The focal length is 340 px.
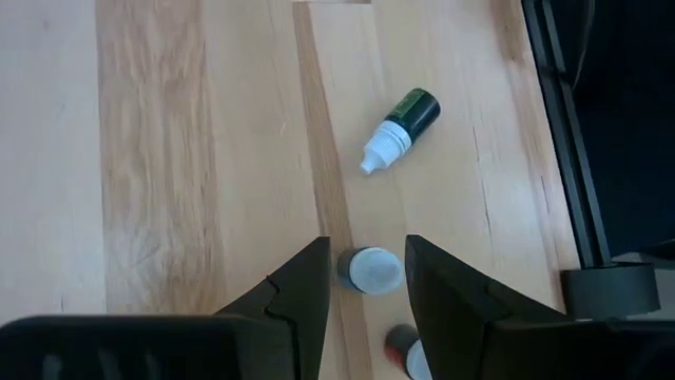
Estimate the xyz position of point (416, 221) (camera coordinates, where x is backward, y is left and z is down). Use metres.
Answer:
(-0.171, -0.038, 0.014)

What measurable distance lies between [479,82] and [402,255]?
0.354 ft

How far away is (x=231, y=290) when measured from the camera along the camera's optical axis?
0.147 meters

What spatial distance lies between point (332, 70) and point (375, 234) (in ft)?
0.281

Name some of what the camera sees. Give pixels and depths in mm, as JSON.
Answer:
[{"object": "dark bottle", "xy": [401, 119], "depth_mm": 158}, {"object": "upright white-capped bottle", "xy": [371, 270], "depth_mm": 131}]

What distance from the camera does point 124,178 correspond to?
0.144 m

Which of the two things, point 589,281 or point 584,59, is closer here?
point 589,281

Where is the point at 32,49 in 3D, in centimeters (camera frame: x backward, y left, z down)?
(-14.4, 13.1, -6.1)

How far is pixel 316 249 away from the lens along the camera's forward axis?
0.094 m

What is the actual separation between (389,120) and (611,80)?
0.161m

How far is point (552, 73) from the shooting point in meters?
0.205

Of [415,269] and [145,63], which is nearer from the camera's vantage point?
[415,269]

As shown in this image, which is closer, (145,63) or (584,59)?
(145,63)

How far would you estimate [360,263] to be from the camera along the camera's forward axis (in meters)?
0.131

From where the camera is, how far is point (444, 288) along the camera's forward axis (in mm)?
75

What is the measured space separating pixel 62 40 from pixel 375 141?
0.473ft

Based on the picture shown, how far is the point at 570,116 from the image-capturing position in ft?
0.665

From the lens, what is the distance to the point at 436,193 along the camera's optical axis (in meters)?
0.176
